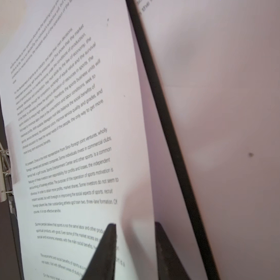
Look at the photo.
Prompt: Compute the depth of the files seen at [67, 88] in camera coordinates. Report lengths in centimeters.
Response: 13.9 centimeters

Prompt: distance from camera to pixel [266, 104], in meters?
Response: 0.075 meters

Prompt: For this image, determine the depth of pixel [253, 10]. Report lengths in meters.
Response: 0.074 meters

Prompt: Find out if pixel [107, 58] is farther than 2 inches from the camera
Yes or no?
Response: yes

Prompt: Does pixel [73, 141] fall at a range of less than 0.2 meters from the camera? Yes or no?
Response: yes

